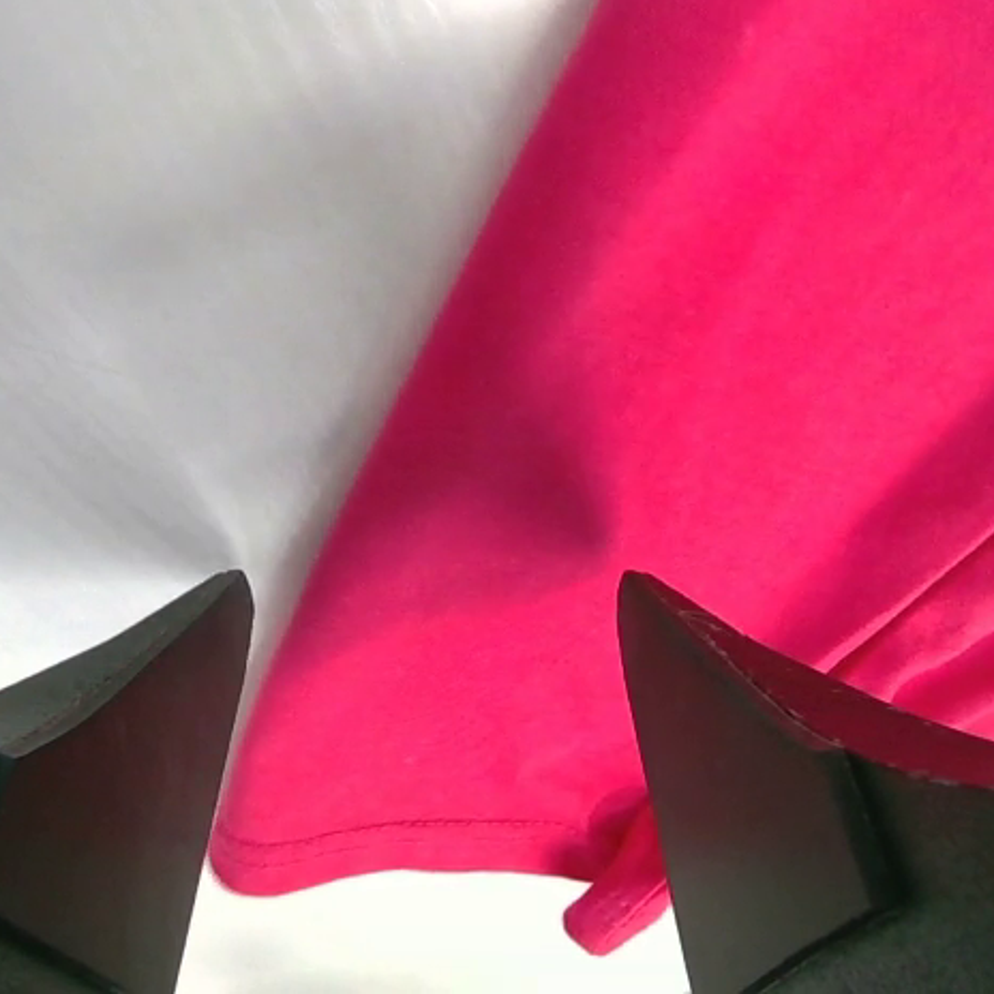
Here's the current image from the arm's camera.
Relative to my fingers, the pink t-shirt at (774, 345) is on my right.
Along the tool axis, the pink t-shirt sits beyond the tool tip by 2 cm.
